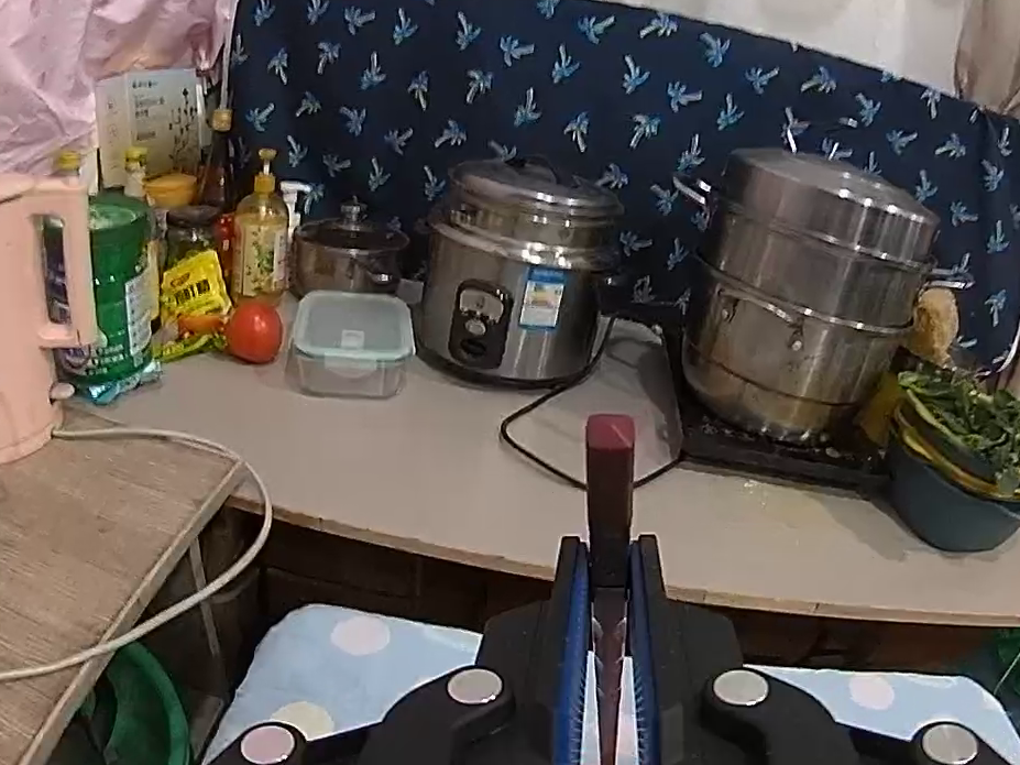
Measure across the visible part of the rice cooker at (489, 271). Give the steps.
True span ≈ 21.6 cm
Edge pixels: (428, 261), (599, 290)
Apparent span = √((599 − 428)² + (290 − 261)²) = 173 px
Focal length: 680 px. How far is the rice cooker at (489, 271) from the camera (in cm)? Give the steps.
Depth = focal length × true span / apparent span = 680 × 21.6 / 173 = 84.9 cm
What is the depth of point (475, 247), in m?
0.78
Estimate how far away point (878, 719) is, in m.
0.51
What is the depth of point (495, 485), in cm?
66.8
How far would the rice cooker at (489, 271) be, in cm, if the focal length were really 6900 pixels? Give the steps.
Depth = focal length × true span / apparent span = 6900 × 21.6 / 173 = 861.5 cm
